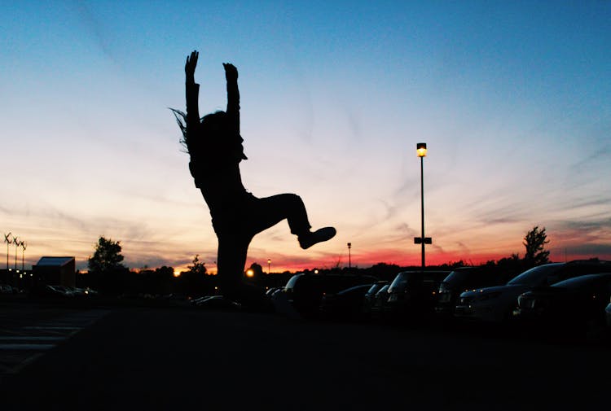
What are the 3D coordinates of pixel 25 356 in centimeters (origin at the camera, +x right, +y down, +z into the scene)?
(-416, 225, 968)

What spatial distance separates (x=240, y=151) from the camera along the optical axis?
1223 cm

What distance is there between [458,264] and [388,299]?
2661 cm

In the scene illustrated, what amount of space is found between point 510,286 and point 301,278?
947 centimetres

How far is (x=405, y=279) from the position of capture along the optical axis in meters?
18.2

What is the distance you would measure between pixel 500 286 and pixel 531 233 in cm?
3283

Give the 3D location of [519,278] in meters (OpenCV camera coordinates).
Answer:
(5.09, 1.75, 15.49)

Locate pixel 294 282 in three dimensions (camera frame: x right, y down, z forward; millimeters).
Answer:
(-389, 2708, 23016)

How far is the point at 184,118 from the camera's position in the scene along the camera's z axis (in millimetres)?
12266

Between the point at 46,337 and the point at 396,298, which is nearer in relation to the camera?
the point at 46,337

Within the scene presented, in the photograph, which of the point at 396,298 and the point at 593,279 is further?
the point at 396,298

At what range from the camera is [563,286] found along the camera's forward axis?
526 inches

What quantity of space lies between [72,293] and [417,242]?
5553cm

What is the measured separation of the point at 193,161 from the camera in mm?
12133

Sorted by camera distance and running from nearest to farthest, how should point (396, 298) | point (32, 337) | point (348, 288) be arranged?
1. point (32, 337)
2. point (396, 298)
3. point (348, 288)

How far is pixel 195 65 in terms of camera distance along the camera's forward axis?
11930 millimetres

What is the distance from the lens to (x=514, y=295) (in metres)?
14.6

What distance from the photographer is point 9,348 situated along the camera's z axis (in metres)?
10.8

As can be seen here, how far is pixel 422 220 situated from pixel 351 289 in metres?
4.62

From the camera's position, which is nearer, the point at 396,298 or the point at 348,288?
the point at 396,298

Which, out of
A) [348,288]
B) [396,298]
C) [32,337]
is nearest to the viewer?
[32,337]

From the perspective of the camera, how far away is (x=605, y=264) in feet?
51.6

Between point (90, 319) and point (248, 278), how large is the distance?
9.55 meters
